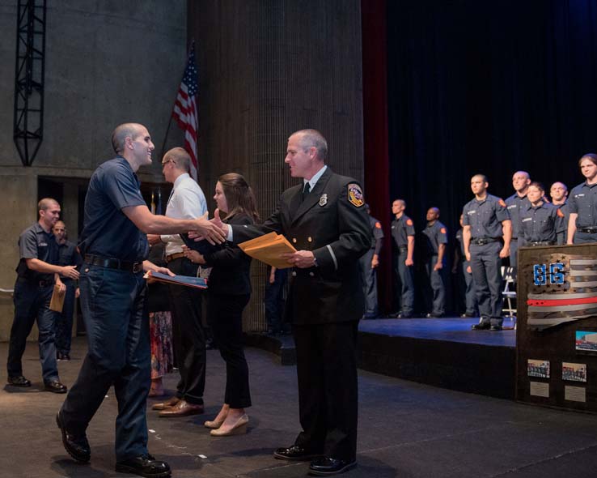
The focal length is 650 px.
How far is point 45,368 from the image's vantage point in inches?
209

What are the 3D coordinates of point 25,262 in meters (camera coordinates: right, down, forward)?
(-2.28, 0.20, 5.44)

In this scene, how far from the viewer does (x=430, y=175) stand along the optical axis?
38.1 feet

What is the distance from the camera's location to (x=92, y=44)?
998cm

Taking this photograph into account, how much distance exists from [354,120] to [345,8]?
162cm

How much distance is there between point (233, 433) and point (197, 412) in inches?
24.7

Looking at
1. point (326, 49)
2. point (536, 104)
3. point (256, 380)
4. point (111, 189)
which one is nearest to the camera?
point (111, 189)

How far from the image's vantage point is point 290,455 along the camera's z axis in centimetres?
318

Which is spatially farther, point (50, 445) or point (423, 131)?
point (423, 131)

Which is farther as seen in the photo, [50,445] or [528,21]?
[528,21]

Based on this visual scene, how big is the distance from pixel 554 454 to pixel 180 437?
78.0 inches

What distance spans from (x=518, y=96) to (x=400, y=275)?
381cm

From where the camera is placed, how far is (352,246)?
296 centimetres

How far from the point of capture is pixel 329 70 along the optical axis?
9156 millimetres

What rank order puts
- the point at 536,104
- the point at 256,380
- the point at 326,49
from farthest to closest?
the point at 536,104, the point at 326,49, the point at 256,380

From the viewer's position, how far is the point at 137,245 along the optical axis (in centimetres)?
311

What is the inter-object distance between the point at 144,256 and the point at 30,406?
6.95ft

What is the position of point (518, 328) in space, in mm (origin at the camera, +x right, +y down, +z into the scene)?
(1599, 651, 4746)

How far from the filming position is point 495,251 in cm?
678

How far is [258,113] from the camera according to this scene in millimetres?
8867

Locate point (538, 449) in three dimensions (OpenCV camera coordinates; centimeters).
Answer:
(124, 108, 337)

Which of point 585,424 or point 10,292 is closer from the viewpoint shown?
point 585,424

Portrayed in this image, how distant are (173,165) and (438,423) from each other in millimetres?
2338
